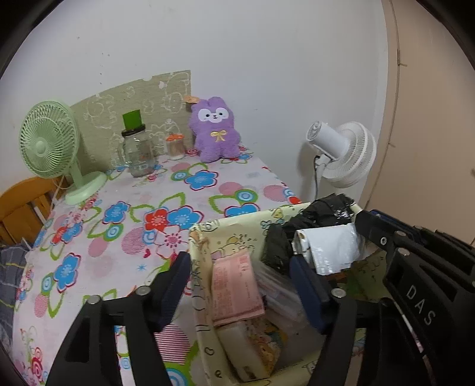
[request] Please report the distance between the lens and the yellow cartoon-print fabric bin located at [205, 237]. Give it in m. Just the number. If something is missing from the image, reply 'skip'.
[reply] 0.170
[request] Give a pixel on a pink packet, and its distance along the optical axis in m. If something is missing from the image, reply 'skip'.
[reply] [237, 291], 0.137 metres
